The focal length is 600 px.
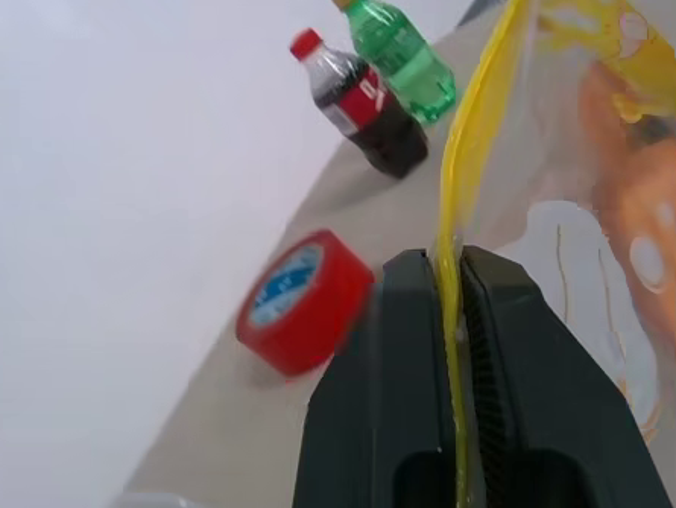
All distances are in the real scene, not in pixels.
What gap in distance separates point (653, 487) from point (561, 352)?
0.055 ft

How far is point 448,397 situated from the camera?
0.212ft

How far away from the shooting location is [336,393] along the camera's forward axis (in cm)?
6.8

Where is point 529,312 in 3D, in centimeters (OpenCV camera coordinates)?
(2.4, 0.7, 7.3)

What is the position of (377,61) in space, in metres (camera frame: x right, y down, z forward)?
(0.038, -0.184, 0.558)

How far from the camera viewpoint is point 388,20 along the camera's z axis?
0.541 m

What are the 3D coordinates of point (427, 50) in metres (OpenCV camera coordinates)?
(0.087, -0.198, 0.567)

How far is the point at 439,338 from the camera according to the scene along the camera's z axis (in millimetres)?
71

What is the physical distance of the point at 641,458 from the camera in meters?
0.059

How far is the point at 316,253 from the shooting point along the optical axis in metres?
0.475

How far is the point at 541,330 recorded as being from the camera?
71mm

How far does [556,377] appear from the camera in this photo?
6.5cm

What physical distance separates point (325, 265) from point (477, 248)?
14.41 inches

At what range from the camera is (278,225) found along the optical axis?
0.815 meters
